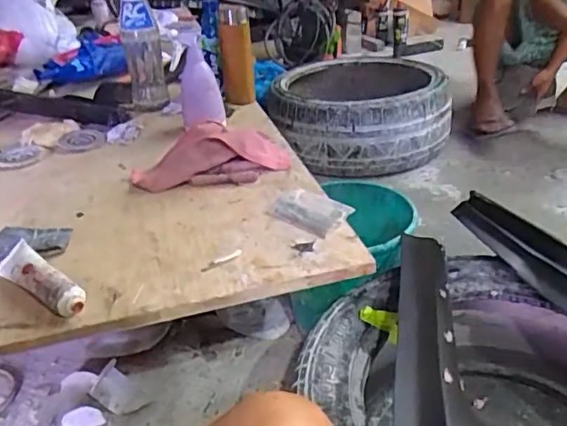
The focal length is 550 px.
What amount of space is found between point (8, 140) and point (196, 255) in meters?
0.654

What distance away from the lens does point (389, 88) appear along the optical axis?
2122mm

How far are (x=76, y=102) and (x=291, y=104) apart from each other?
72.8cm

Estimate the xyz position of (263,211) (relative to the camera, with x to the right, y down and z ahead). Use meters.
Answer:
(-0.029, -0.002, 0.828)

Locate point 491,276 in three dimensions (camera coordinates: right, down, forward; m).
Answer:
(0.348, 0.106, 0.897)

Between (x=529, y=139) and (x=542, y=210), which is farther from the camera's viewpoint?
(x=529, y=139)

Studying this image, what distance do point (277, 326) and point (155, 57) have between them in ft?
2.154

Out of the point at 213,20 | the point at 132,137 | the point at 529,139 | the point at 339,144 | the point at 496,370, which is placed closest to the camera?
the point at 496,370

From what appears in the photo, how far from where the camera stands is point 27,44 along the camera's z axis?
161.3 centimetres

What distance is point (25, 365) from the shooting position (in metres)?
1.142

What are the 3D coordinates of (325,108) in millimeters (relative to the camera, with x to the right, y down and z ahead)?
(128, -319, 1673)

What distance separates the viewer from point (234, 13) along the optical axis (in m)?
1.174

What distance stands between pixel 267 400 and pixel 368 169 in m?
1.379

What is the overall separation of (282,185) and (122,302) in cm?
33.6

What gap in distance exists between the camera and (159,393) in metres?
1.054

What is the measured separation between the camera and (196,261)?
723mm

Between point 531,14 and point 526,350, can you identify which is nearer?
point 526,350

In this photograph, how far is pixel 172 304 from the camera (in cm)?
65.8

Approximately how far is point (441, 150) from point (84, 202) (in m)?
1.299

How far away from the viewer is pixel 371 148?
5.550 feet

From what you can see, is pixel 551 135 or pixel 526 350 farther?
pixel 551 135

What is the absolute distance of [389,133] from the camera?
1687mm

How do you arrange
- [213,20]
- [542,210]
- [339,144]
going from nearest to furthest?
[213,20] → [542,210] → [339,144]
